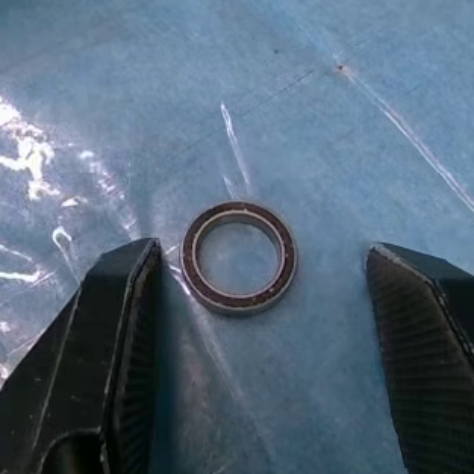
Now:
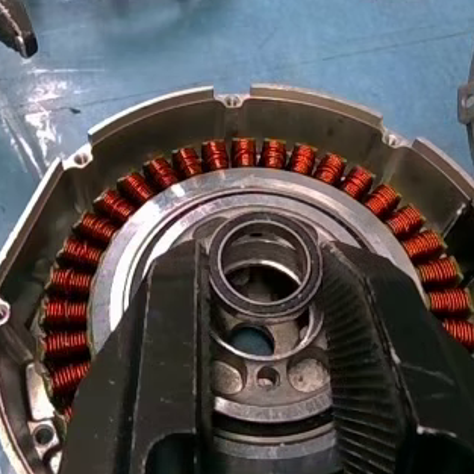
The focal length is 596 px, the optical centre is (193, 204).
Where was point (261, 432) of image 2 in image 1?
out of view
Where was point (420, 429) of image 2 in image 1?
on the gripper
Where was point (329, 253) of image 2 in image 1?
on the gripper
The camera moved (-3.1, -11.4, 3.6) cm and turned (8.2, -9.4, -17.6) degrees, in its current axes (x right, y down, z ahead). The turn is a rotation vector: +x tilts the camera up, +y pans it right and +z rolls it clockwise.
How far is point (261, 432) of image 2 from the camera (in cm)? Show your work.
Match in image 1: out of view, so can't triangulate
Depth by eye ≈ 8.9 cm
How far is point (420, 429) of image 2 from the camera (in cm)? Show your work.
Match in image 1: it moves with the camera, so can't triangulate
Depth by eye ≈ 6.0 cm
